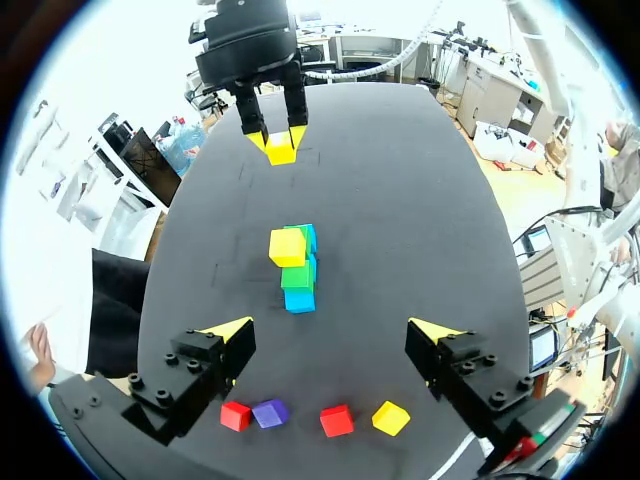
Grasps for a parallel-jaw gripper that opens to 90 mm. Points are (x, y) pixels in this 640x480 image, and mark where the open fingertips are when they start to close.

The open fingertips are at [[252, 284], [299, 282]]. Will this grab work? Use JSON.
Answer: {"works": false, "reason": "slips"}

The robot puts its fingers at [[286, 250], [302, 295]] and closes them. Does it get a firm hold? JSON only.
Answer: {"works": false, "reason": "finger_hits_object"}

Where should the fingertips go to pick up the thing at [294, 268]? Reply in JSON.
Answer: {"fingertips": [[270, 273], [319, 270]]}

